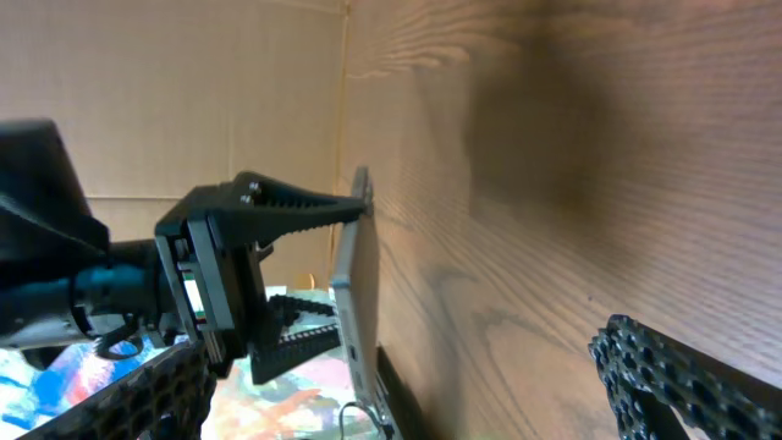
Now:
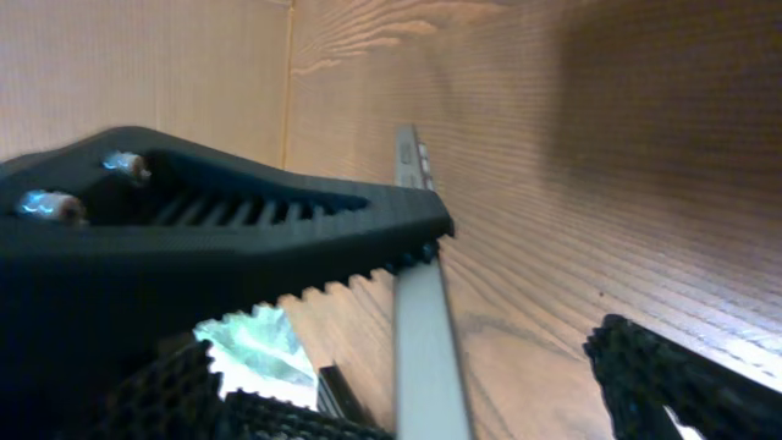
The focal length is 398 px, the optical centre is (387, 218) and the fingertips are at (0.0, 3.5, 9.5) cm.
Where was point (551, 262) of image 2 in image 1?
[554, 269]
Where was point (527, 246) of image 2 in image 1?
[536, 254]
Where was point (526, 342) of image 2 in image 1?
[534, 335]
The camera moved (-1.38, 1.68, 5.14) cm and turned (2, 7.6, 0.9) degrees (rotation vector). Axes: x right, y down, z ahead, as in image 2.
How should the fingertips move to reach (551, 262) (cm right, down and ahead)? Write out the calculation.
Same point in image 1: (554, 269)
Lens distortion: small
With the camera's turn undone = (554, 269) rotated by (-2, -7.6, -0.9) degrees = (496, 278)
Shift in x = 496 - 551 = -55 px
Pixels from centre = 496 - 387 = 109 px
Depth = (focal length * move right - pixels from centre * move ahead) / shift = (398 * (-1.38) - 109 * 5.14) / (-55) = (-549.24 - 560.26) / (-55) = -1109.5 / (-55) = 20.2 cm
Right of the camera = (x - centre x) * depth / focal length = (551 - 387) * 20.2 / 398 = 8.3 cm
Down from the camera = (y - centre y) * depth / focal length = (262 - 218) * 20.2 / 398 = 2.2 cm
From the fingertips = (right, down, depth) - fingertips = (8.3, 2.2, 20.2) - (0.0, 3.5, 9.5) = (8.3, -1.3, 10.7) cm
Would the fingertips close on that exact spot? no
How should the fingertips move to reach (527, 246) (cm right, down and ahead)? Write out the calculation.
Same point in image 1: (536, 254)
Lens distortion: small
With the camera's turn undone = (536, 254) rotated by (-2, -7.6, -0.9) degrees = (479, 265)
Shift in x = 479 - 527 = -48 px
Pixels from centre = 479 - 387 = 92 px
Depth = (focal length * move right - pixels from centre * move ahead) / shift = (398 * (-1.38) - 92 * 5.14) / (-48) = (-549.24 - 472.88) / (-48) = -1022.12 / (-48) = 21.3 cm
Right of the camera = (x - centre x) * depth / focal length = (527 - 387) * 21.3 / 398 = 7.5 cm
Down from the camera = (y - centre y) * depth / focal length = (246 - 218) * 21.3 / 398 = 1.5 cm
From the fingertips = (right, down, depth) - fingertips = (7.5, 1.5, 21.3) - (0.0, 3.5, 9.5) = (7.5, -2.0, 11.8) cm
Would the fingertips close on that exact spot? no
